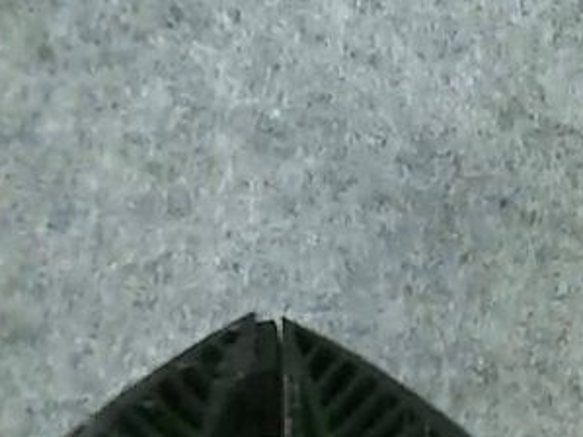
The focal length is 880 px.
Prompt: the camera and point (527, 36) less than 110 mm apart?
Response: no

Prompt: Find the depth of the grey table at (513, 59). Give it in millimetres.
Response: 181

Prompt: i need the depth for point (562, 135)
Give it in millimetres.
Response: 182

